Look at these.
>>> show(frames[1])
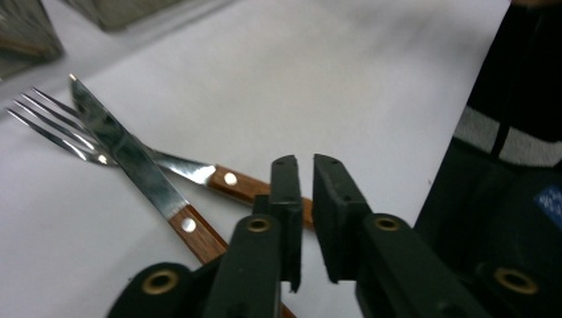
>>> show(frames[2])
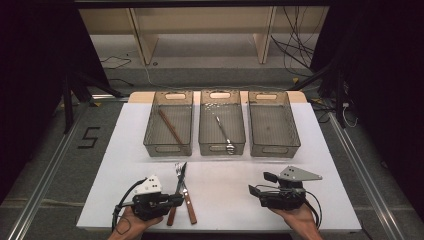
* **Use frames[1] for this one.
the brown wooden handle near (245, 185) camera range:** 15.0cm
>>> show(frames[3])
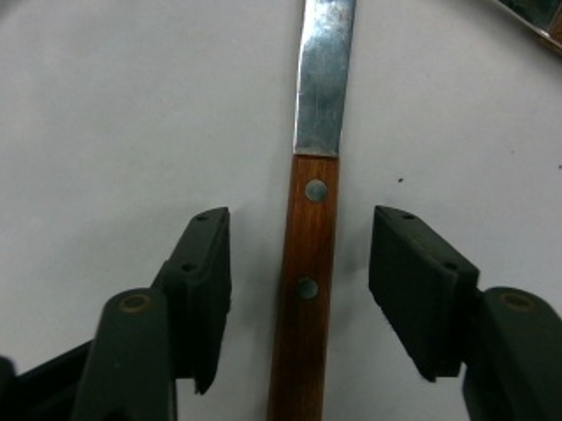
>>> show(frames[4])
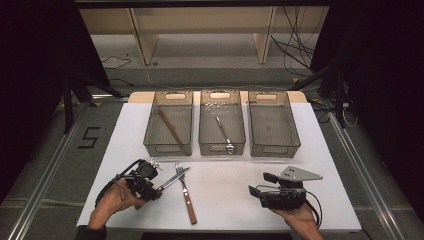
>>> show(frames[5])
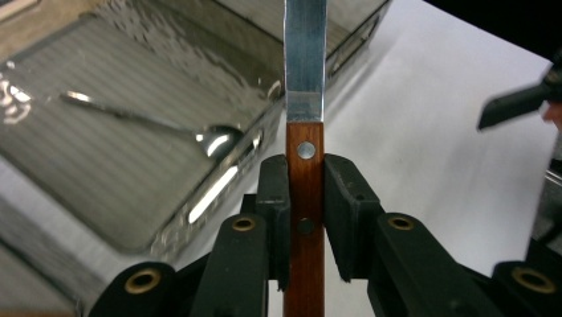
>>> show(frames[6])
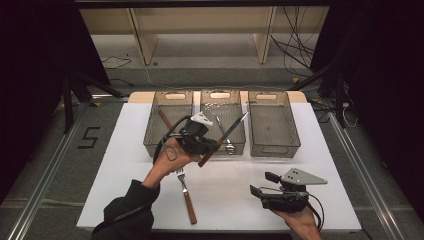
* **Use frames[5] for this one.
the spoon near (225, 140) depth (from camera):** 25.9cm
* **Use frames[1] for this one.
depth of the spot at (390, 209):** 17.6cm
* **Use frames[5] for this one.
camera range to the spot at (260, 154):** 25.9cm
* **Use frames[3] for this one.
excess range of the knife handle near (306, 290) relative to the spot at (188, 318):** 3.8cm
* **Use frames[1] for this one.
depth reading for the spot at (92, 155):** 15.4cm
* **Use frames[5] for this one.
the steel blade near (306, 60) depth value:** 8.8cm
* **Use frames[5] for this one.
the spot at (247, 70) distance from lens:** 30.6cm
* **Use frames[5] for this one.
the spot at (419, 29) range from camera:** 36.7cm
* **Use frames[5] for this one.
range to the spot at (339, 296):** 22.3cm
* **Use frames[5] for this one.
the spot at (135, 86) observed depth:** 28.2cm
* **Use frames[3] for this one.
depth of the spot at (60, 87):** 11.1cm
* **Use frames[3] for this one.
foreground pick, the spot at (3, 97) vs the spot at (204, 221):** the spot at (204, 221)
